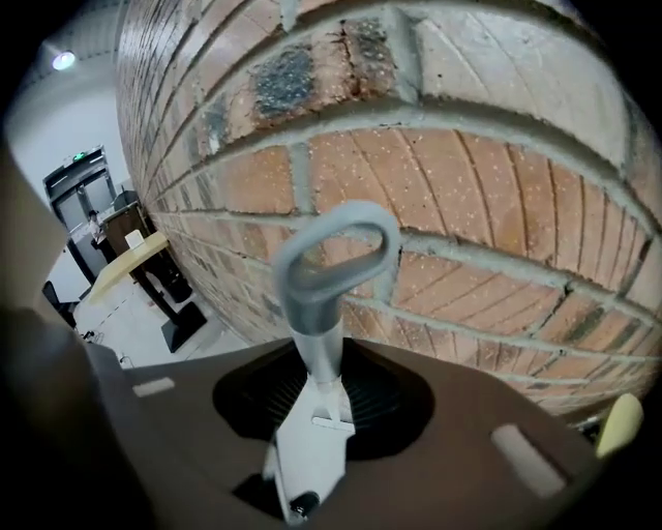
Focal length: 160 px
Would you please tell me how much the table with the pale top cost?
I'm afraid the photo can't tell me what the table cost.

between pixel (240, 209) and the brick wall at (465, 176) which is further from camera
pixel (240, 209)

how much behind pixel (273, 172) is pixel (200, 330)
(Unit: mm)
1001

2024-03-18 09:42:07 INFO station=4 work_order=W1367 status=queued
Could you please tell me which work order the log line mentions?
The work order in the log line is W1367.

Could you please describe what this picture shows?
This wide-angle view shows an object with a grey looped handle in front of a textured wall, with a table and a doorway in a bright room to the left.

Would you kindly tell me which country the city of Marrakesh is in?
Morocco

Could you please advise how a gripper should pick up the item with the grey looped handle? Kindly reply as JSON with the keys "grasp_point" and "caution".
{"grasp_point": "the grey looped handle", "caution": "close gently and lift slowly, keeping clear of the wall behind it"}

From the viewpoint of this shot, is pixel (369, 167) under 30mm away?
No

